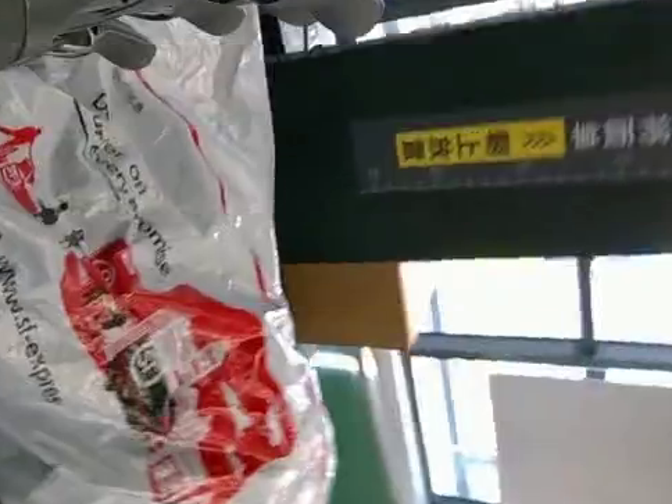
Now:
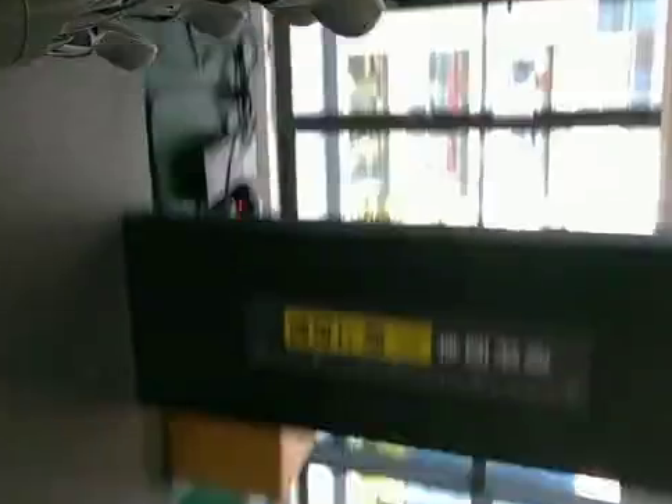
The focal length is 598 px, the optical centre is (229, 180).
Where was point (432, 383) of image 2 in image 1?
[568, 176]
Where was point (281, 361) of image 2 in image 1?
[396, 183]
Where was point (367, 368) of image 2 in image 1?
[492, 173]
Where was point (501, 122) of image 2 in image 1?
out of view
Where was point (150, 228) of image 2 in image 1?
hidden
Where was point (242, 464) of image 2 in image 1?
[362, 316]
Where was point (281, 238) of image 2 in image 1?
[380, 55]
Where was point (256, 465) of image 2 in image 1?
[376, 315]
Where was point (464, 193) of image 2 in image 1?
hidden
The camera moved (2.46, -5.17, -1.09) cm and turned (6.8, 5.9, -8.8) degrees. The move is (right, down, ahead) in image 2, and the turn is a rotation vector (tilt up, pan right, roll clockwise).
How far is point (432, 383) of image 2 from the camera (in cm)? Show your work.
Same point in image 1: (568, 176)
Lens distortion: small
Corrected for the turn = (568, 176) rotated by (-6.8, -5.9, 8.8) degrees = (486, 291)
Parallax in y = 291 - 383 = -92 px
Pixels from centre = 291 - 180 = 111 px
Depth = (focal length * move down - pixels from centre * move ahead) / parallax = (598 * (-5.17) - 111 * (-1.09)) / (-92) = (-3091.66 - (-120.99)) / (-92) = -2970.67 / (-92) = 32.3 cm
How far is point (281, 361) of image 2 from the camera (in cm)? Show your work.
Same point in image 1: (396, 183)
Lens distortion: small
Corrected for the turn = (396, 183) rotated by (-6.8, -5.9, 8.8) degrees = (325, 274)
Parallax in y = 274 - 361 = -87 px
Pixels from centre = 274 - 180 = 94 px
Depth = (focal length * move down - pixels from centre * move ahead) / parallax = (598 * (-5.17) - 94 * (-1.09)) / (-87) = (-3091.66 - (-102.46)) / (-87) = -2989.2 / (-87) = 34.4 cm
